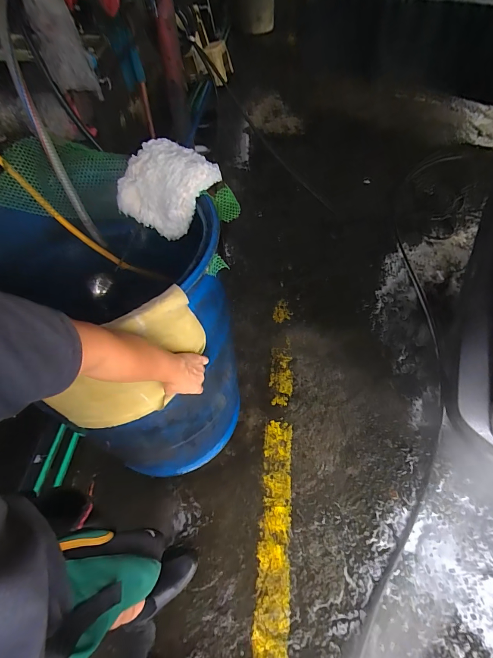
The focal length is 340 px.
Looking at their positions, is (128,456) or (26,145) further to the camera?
(128,456)

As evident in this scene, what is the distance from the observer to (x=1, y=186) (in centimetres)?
79.6

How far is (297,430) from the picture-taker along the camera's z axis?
1.37 metres

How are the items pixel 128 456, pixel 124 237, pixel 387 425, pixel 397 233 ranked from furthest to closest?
pixel 397 233
pixel 387 425
pixel 128 456
pixel 124 237

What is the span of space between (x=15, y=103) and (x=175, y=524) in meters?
1.32

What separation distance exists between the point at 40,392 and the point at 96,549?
384 mm

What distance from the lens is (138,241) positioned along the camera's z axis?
0.97m

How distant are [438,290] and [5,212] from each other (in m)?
1.80

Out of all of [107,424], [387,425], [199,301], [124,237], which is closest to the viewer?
[199,301]

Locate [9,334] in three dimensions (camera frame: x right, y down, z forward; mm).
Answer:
(-201, 5, 289)

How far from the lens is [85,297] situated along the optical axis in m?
0.86

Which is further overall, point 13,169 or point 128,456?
point 128,456

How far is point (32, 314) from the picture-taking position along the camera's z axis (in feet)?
1.06

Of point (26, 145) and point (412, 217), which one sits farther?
point (412, 217)

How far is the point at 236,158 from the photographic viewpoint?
2.63 m

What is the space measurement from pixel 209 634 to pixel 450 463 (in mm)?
997

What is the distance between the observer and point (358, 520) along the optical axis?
1191mm

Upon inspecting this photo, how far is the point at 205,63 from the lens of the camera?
1924mm

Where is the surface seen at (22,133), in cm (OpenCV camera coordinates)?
(-54.7, -47.7, 83.2)

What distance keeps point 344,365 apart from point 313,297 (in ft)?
1.34

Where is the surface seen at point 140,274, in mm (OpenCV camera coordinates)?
(-304, -158, 981)

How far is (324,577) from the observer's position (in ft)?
3.61

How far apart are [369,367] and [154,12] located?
171.5 cm
